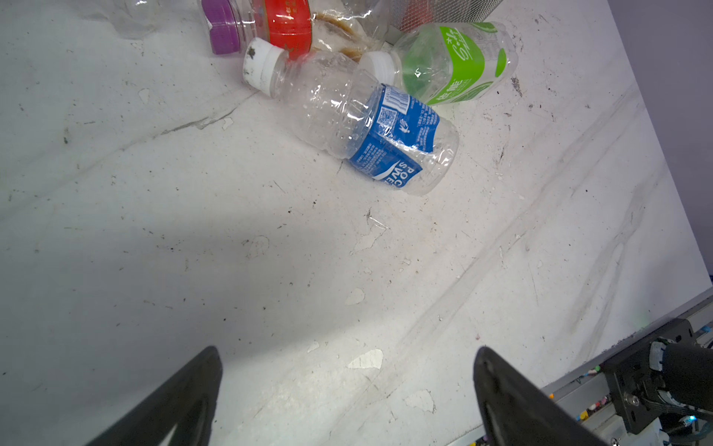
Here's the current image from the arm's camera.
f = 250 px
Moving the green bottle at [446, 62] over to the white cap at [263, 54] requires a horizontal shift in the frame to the left.
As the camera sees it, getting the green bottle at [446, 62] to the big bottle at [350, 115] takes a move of 0.081 meters left, 0.056 meters down and 0.037 meters back.
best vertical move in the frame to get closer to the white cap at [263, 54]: up
